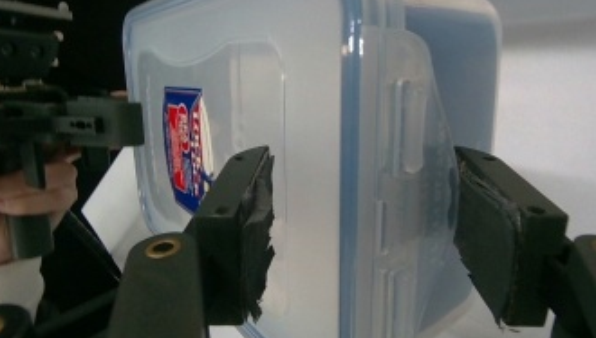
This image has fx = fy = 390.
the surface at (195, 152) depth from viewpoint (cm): 19.3
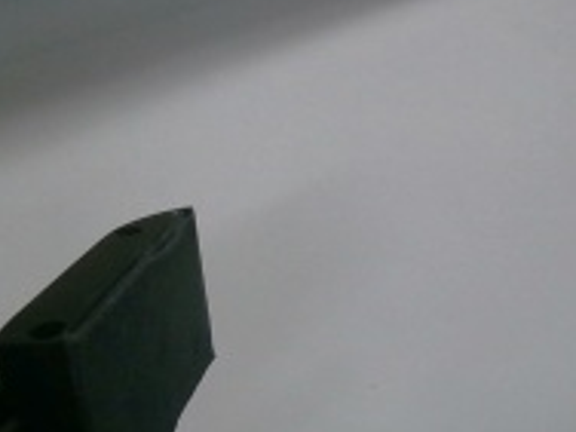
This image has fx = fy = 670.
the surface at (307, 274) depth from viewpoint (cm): 20.2
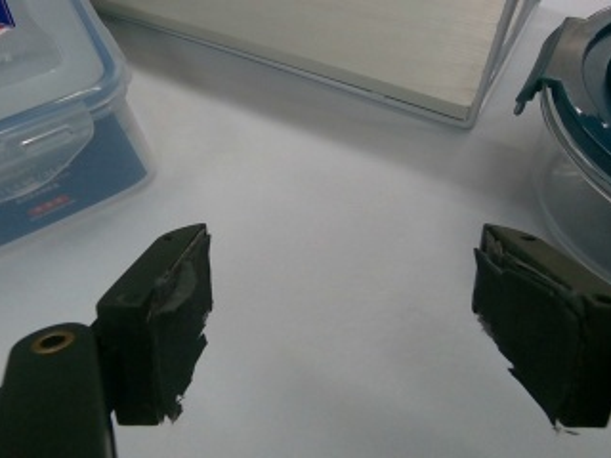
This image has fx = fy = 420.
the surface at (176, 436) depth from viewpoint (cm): 16.1
